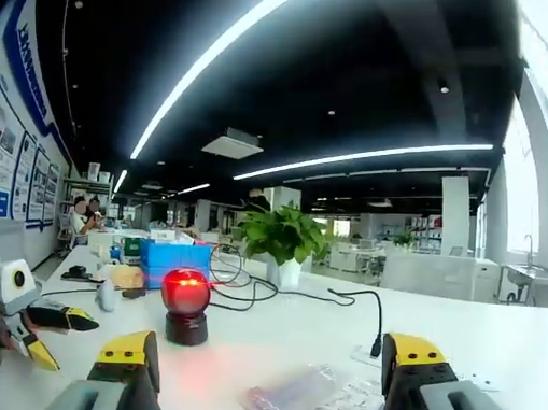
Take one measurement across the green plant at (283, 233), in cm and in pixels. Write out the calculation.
True span ≈ 19.0 cm
Edges: (279, 208), (287, 259)
Apparent span = √((287 − 279)² + (259 − 208)²) = 52 px
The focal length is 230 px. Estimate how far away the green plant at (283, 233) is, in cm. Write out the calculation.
Depth = focal length × true span / apparent span = 230 × 19.0 / 52 = 84.0 cm
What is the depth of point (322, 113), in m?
2.979
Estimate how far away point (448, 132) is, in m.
2.588
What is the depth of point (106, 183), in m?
4.189
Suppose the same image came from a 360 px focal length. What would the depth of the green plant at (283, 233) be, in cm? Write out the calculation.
Depth = focal length × true span / apparent span = 360 × 19.0 / 52 = 131.5 cm
